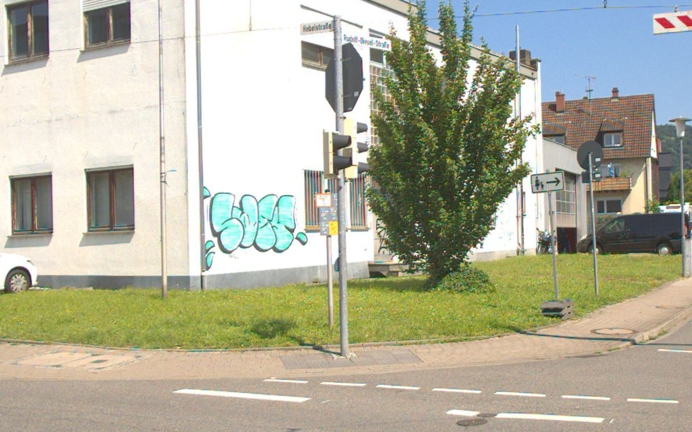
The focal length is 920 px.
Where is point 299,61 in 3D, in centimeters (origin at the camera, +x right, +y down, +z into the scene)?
(-122, -390, 2454)

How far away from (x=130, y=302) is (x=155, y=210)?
4295 millimetres

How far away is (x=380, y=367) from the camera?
11.6 meters

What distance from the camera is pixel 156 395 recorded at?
32.3 ft

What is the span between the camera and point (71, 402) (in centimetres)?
970

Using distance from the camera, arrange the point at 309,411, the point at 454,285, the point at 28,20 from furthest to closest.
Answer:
the point at 28,20 > the point at 454,285 > the point at 309,411

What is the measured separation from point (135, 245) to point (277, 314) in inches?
279

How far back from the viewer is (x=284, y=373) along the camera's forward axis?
11.4 m

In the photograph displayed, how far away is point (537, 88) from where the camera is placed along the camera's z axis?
4137 cm

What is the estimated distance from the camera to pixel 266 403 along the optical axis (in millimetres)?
9245

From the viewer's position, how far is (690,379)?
10.2 m

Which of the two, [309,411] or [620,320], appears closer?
[309,411]

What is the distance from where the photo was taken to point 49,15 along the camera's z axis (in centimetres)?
2344

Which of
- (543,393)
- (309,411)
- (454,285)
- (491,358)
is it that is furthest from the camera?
(454,285)

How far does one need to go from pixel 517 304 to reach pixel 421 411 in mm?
8581

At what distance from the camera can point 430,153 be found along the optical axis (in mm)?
18749

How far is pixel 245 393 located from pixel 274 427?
1.87 meters

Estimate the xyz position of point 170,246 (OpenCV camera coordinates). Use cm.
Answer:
(-396, 67, 2117)

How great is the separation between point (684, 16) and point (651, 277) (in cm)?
1384

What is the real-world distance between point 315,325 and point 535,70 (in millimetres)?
29760

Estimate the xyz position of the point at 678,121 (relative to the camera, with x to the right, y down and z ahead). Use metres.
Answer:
(9.68, -2.61, 26.15)

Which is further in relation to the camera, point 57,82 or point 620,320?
point 57,82
